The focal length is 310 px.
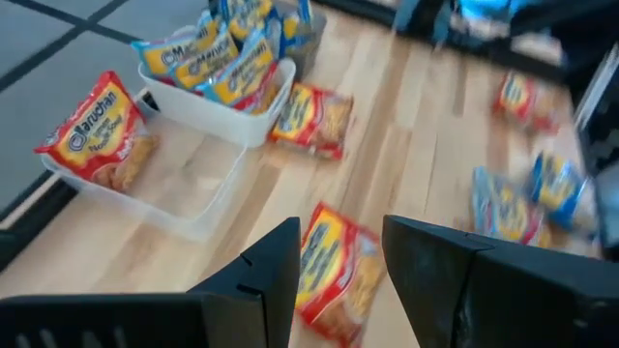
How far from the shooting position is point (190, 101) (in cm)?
43.0

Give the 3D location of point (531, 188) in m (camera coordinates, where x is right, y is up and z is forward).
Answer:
(0.342, -0.016, 0.485)

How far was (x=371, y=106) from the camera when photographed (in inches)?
22.83

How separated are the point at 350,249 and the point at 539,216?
0.924ft

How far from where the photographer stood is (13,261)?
34.5cm

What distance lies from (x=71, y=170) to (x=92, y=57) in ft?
5.456

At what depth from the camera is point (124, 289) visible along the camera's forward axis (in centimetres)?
35.0

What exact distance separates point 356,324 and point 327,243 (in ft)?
0.313

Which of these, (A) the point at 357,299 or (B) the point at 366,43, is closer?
(A) the point at 357,299

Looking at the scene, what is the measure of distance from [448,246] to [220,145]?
1.471ft

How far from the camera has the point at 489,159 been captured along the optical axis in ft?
1.799

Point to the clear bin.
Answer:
(198, 209)

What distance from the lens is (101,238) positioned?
14.77 inches

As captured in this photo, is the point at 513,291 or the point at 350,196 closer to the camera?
the point at 513,291

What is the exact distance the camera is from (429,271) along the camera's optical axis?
2.90 inches

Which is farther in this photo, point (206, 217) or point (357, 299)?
point (206, 217)

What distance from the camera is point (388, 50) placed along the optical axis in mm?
686

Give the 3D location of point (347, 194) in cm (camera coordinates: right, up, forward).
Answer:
(5.2, -2.5, 46.6)
